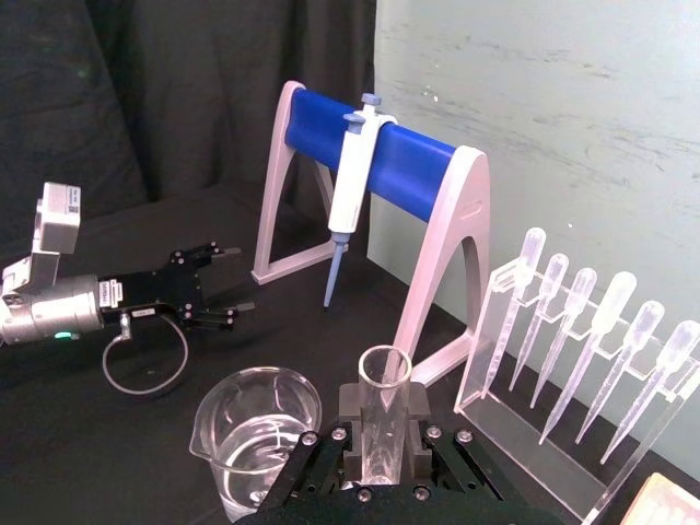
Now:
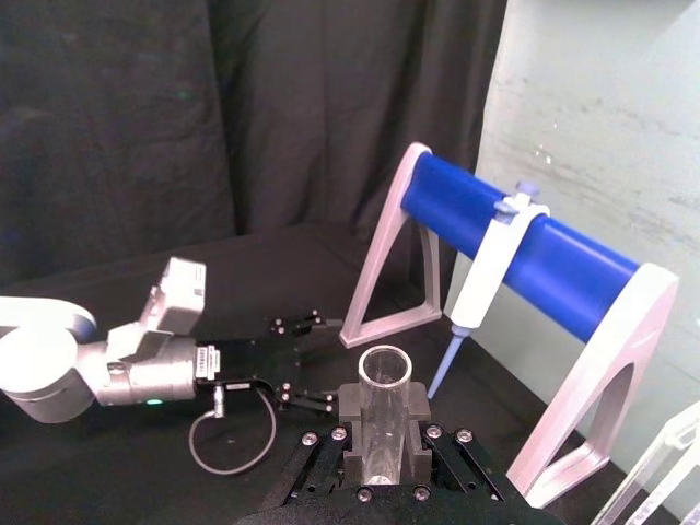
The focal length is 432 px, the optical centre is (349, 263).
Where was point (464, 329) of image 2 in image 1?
[341, 235]
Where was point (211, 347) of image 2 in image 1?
[113, 280]
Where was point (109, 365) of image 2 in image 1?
[7, 299]
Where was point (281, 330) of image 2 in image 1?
[181, 261]
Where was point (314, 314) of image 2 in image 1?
[213, 245]
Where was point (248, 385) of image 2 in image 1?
[153, 311]
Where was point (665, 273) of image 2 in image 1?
[474, 151]
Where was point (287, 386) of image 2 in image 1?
[189, 306]
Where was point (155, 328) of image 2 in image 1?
[39, 249]
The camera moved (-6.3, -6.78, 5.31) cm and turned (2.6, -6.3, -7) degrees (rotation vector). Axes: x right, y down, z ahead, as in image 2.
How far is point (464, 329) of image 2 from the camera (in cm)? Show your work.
In image 1: (341, 235)
Lens distortion: small
With the camera's turn undone = (341, 235) rotated by (-2.6, 6.3, 7) degrees = (391, 257)
Parallax in x = 391 − 464 = -73 px
Pixels from centre = 391 − 349 = 42 px
Depth = (focal length × move right − pixels from centre × move ahead) / parallax = (432 × (-6.3) − 42 × 5.31) / (-73) = (-2721.6 − 223.02) / (-73) = -2944.62 / (-73) = 40.3 cm
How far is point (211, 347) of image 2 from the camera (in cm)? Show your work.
In image 1: (113, 280)
Lens distortion: small
With the camera's turn undone = (113, 280) rotated by (-2.6, 6.3, 7) degrees = (170, 274)
Parallax in y = 274 − 347 = -73 px
Pixels from centre = 274 − 263 = 11 px
Depth = (focal length × move down − pixels from centre × move ahead) / parallax = (432 × (-6.78) − 11 × 5.31) / (-73) = (-2928.96 − 58.41) / (-73) = -2987.37 / (-73) = 40.9 cm
